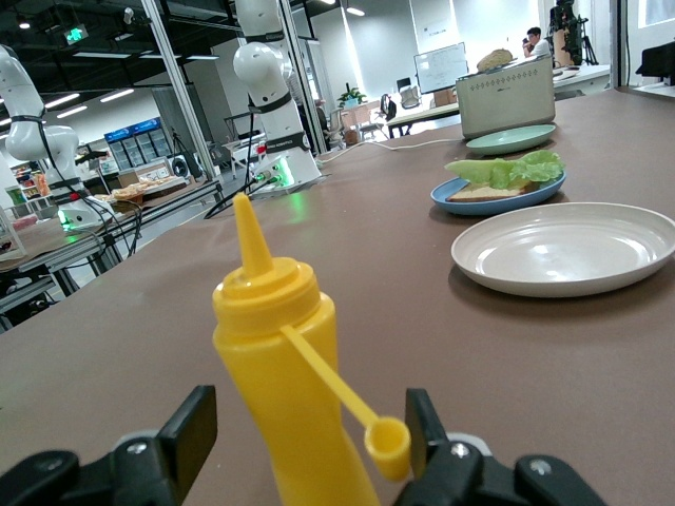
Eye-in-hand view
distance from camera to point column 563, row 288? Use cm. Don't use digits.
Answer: Thirty-two centimetres.
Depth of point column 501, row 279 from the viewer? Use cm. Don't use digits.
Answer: Thirty-five centimetres.
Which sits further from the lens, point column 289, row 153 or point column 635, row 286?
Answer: Point column 289, row 153.
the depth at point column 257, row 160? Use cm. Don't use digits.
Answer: One hundred twenty-three centimetres.
